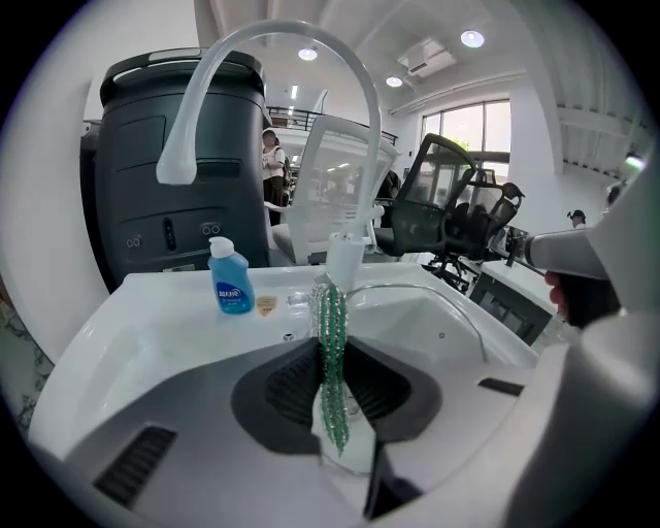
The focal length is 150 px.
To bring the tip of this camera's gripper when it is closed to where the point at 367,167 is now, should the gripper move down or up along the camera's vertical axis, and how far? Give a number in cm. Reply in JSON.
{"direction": "up", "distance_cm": 17.8}

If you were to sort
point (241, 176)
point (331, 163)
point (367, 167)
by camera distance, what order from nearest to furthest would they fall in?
1. point (367, 167)
2. point (241, 176)
3. point (331, 163)

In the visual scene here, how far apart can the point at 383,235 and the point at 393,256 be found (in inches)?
5.13

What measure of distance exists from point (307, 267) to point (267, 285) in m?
0.083

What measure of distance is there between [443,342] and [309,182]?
1.945ft

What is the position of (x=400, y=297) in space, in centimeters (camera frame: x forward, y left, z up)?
(28.9, -13.9, -7.2)

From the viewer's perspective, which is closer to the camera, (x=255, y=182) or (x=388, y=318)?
(x=388, y=318)

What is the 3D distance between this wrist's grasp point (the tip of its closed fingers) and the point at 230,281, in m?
0.157

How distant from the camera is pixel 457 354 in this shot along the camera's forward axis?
0.216 metres

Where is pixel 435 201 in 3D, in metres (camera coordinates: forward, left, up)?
(0.748, -0.593, 0.338)

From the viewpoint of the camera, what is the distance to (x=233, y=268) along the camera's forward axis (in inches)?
6.99

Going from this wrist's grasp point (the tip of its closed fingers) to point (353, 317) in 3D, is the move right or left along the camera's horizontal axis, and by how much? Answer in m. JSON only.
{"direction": "right", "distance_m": 0.030}

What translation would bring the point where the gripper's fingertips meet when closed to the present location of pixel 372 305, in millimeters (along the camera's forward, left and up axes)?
(153, -67, -25)

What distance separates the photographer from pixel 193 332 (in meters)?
0.162

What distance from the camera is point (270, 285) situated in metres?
0.270

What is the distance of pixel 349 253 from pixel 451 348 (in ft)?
0.886

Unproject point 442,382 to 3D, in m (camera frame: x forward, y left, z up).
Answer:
(0.221, -0.222, -0.239)

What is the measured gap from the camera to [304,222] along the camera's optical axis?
1.873 feet

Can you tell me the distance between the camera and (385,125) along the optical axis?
4969 mm

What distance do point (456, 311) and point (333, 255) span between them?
0.264 meters

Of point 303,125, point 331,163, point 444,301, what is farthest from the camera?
point 303,125

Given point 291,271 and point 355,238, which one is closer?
point 355,238

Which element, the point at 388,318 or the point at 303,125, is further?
the point at 303,125

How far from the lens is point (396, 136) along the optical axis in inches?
206.85

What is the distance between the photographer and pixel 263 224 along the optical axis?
1.643 feet

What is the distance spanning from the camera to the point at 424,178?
2.056 ft

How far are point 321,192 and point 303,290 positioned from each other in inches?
16.71
